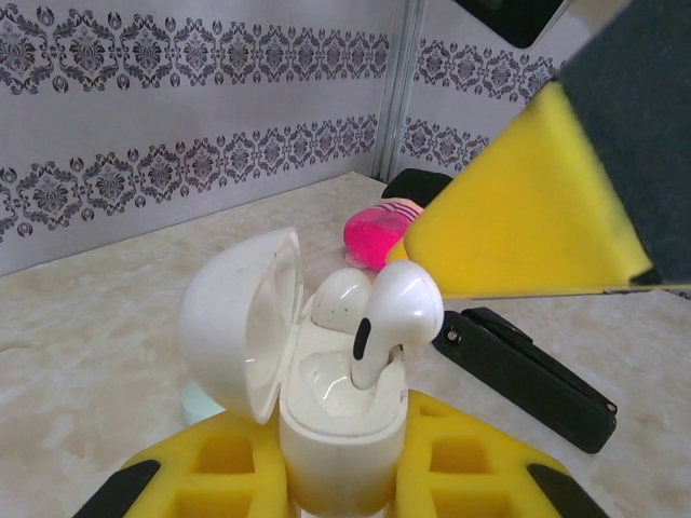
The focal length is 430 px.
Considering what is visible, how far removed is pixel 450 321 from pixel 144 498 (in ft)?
1.13

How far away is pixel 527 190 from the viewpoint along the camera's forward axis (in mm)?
67

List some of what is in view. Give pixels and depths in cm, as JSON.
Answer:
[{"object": "white charging case", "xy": [337, 421], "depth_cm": 6.6}, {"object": "lid", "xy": [232, 324], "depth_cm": 6.6}]

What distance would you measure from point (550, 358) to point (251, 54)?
0.49 metres

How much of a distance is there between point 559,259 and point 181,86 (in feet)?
1.69

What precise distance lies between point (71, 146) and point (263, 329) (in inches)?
17.83

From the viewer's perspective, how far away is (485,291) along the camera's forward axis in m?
0.08

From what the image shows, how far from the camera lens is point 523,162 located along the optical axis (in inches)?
2.64

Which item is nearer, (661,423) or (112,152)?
(661,423)

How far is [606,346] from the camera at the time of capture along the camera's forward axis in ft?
1.40

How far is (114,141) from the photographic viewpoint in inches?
17.86

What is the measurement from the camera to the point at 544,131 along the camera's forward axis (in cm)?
6.4

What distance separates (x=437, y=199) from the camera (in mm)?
80

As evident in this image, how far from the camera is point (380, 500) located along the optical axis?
71 mm

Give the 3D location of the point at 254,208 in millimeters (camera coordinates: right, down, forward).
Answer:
(-122, -78, 618)

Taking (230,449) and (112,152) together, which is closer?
(230,449)

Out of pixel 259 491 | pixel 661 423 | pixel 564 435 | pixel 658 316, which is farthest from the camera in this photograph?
pixel 658 316

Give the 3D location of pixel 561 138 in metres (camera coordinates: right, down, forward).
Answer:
(0.033, -0.019, 0.063)
